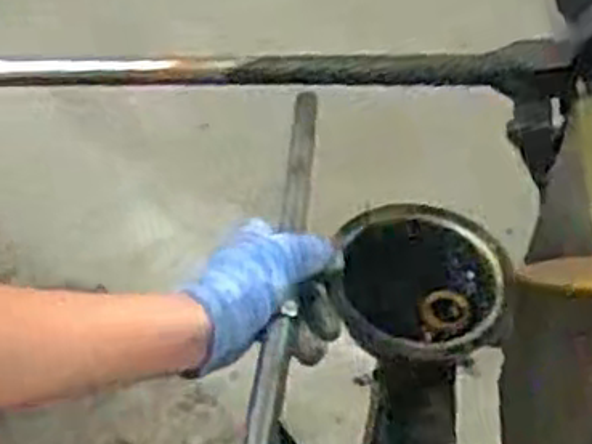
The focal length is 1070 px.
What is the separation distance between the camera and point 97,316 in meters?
0.56

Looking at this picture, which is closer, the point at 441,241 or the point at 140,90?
the point at 140,90

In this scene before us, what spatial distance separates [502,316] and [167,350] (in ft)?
0.81

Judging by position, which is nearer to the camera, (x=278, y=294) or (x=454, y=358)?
(x=278, y=294)

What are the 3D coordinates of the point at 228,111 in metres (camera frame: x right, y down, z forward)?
(-0.042, -0.069, 0.686)

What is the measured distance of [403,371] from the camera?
747 millimetres

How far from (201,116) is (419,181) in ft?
0.96

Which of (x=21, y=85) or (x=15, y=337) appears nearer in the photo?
(x=15, y=337)

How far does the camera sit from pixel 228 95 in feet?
2.21

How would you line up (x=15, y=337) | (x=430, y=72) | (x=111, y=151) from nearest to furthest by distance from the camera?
(x=15, y=337), (x=430, y=72), (x=111, y=151)

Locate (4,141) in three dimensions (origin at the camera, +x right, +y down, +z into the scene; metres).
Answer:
(-0.192, -0.052, 0.715)

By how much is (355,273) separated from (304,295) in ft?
0.45

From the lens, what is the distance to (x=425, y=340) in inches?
29.32

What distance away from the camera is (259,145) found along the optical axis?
28.06 inches

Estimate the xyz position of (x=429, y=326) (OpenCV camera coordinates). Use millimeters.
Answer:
(96, 75, 762)

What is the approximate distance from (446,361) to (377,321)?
5.9 centimetres

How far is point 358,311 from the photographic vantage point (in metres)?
0.76

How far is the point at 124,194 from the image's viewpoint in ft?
2.46

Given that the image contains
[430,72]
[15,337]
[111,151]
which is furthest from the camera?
[111,151]

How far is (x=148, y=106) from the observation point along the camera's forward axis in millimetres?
687

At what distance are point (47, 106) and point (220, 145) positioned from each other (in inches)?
4.43

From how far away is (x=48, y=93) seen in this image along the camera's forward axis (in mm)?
682

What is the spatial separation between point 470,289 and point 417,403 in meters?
0.09
